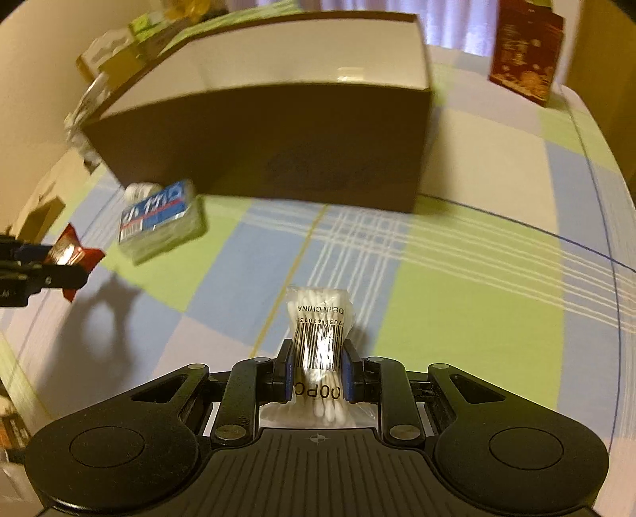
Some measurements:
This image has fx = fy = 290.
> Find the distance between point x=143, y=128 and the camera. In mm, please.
Roughly 209 mm from the viewpoint.
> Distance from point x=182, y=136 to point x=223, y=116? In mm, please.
About 52 mm apart.
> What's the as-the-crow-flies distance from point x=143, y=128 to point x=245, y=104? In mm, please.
It comes to 112 mm.
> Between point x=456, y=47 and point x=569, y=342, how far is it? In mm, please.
Close to 694 mm.
